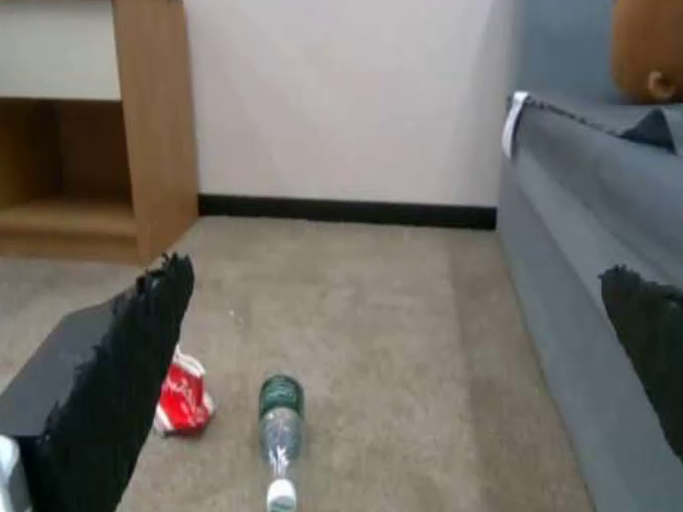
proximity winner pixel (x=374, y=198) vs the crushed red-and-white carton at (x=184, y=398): the crushed red-and-white carton at (x=184, y=398)
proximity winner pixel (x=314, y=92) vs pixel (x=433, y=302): pixel (x=433, y=302)
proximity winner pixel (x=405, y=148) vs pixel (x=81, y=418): pixel (x=81, y=418)
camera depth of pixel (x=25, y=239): 1.132 m
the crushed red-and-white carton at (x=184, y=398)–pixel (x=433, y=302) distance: 0.514 m
